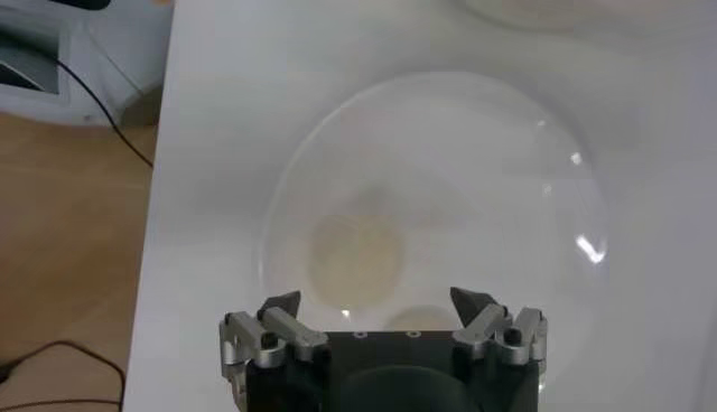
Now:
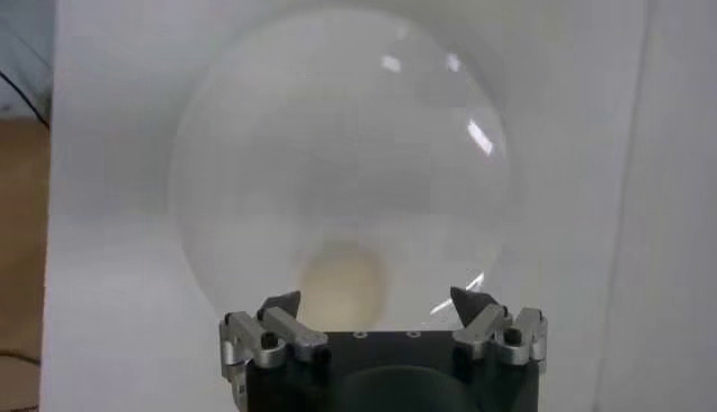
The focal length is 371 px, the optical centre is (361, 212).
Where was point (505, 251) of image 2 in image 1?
[584, 306]
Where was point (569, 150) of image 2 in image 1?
[661, 202]
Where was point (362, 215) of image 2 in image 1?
[440, 266]
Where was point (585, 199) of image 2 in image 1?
[675, 254]
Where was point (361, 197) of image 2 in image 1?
[440, 248]
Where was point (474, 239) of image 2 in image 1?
[554, 294]
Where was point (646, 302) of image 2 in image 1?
out of view
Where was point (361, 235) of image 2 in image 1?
[438, 286]
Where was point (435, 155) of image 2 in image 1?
[519, 206]
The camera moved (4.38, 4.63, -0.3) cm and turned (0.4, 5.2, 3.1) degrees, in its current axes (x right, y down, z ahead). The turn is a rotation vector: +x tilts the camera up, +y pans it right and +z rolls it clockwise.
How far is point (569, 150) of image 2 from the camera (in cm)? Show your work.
Match in image 1: (661, 202)
Lens distortion: small
With the camera's turn undone = (661, 202) rotated by (-0.4, -5.2, -3.1) degrees = (608, 191)
Disparity in y = 191 - 150 = 41 px
Pixels from centre = 191 - 212 = -21 px
Depth = (focal length × move down - pixels from centre × move ahead) / disparity = (371 × 4.63 - (-21) × (-0.3)) / 41 = (1717.73 - 6.3) / 41 = 1711.43 / 41 = 41.7 cm
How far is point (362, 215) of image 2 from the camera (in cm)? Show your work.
Match in image 1: (440, 266)
Lens distortion: small
With the camera's turn undone = (440, 266) rotated by (-0.4, -5.2, -3.1) degrees = (408, 264)
Disparity in y = 264 - 215 = 49 px
Pixels from centre = 264 - 212 = 52 px
Depth = (focal length × move down - pixels from centre × move ahead) / disparity = (371 × 4.63 - 52 × (-0.3)) / 49 = (1717.73 - (-15.6)) / 49 = 1733.33 / 49 = 35.4 cm
